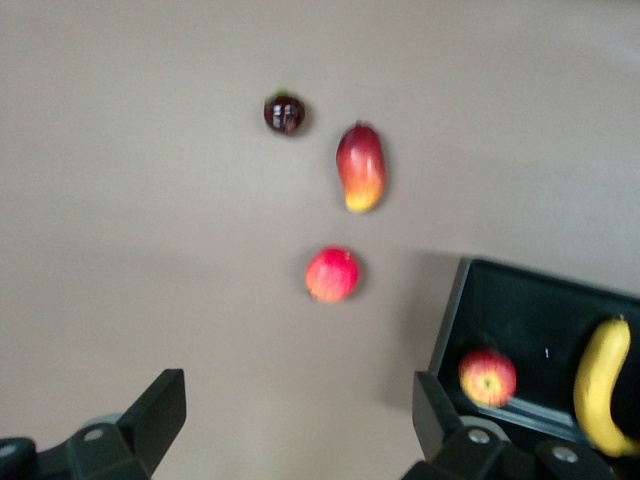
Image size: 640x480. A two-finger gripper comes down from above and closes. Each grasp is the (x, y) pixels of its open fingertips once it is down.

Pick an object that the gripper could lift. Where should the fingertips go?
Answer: [[454, 384], [514, 358]]

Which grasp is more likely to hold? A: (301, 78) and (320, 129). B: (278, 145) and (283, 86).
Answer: B

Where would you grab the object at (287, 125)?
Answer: [[271, 137], [303, 94]]

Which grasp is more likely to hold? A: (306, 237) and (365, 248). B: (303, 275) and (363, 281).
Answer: B

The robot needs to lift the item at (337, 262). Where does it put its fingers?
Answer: [[311, 251], [355, 295]]

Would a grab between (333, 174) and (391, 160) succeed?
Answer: Yes

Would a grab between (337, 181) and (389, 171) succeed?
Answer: Yes

